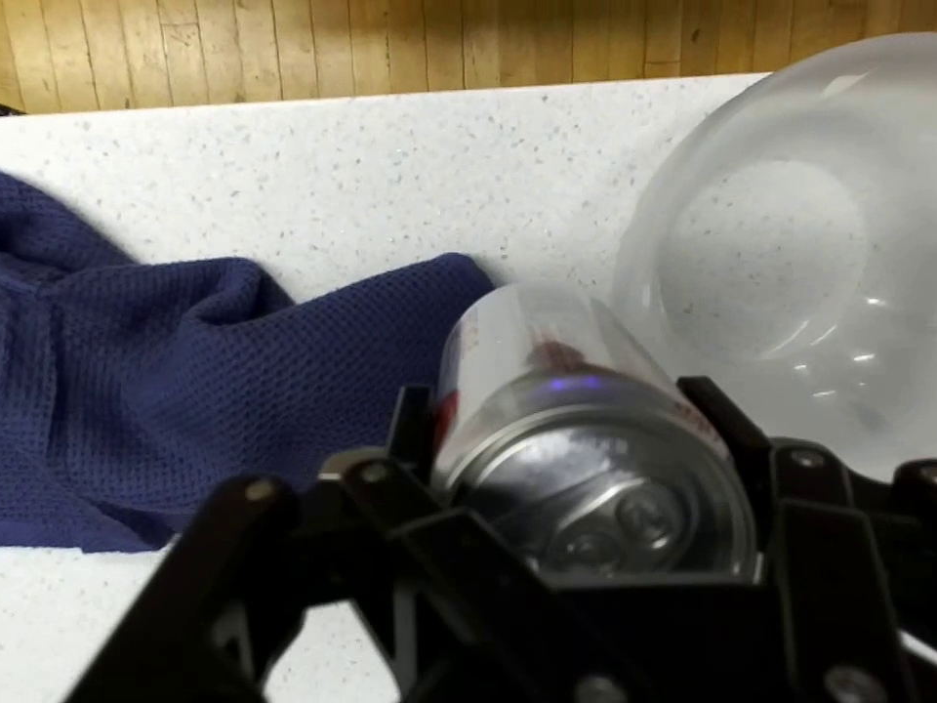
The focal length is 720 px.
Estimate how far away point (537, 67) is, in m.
1.148
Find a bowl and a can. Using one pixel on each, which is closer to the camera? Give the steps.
Bowl: at (767, 265), depth ≈ 36.0 cm
Can: at (601, 468), depth ≈ 12.7 cm
Comparison: 12.7 < 36.0
Closer: can
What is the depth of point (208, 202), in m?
0.338
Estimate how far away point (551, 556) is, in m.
0.131
